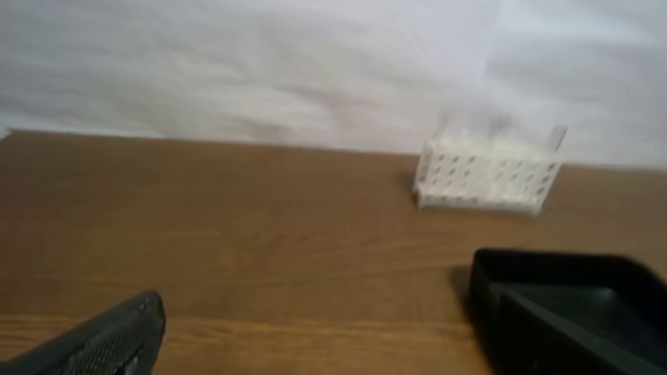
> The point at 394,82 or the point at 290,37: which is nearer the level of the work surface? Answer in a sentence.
It's the point at 394,82.
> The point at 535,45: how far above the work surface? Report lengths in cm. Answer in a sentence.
Its height is 20.6 cm.
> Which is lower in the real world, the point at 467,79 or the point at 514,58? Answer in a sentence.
The point at 467,79 is lower.
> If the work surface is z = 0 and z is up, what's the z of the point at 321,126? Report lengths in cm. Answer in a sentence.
Its height is 4.2 cm.
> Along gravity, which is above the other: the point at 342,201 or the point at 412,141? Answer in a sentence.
It's the point at 412,141.
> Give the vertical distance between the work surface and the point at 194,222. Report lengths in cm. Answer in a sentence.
It's 0.0 cm up.
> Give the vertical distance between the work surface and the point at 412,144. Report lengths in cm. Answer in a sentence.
Its height is 1.8 cm.
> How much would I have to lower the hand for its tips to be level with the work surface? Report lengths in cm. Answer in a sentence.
The tips are 17.8 cm up.
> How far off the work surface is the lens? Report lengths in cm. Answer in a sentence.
It's 25.8 cm up.
